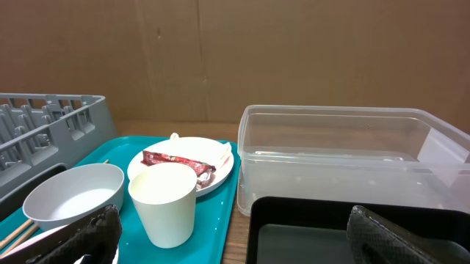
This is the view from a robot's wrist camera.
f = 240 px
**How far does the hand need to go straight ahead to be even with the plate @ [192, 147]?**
About 35.6 centimetres.

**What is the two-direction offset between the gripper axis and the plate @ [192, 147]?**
8.6 centimetres to the left, then 16.2 centimetres down.

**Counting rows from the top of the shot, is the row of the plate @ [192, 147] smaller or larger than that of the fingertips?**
Smaller.

